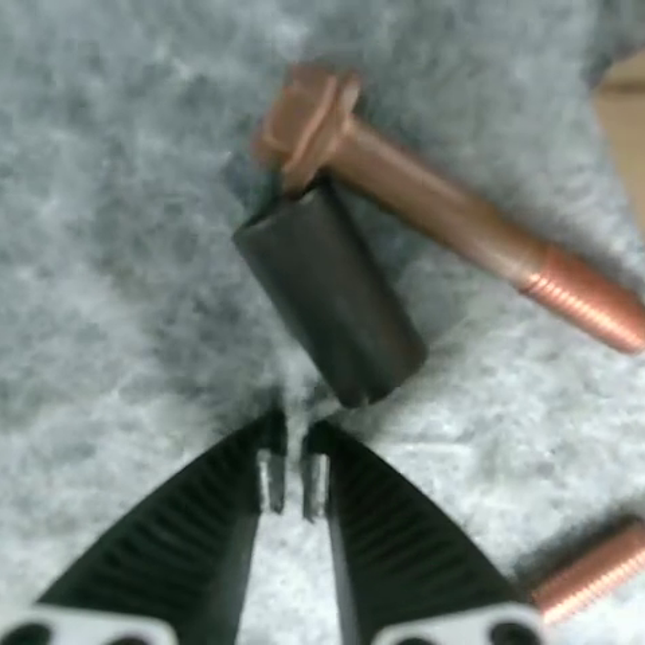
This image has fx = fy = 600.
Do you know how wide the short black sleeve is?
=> roughly 0.7 inches
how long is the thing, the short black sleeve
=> roughly 1.4 inches
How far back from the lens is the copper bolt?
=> roughly 3.3 inches
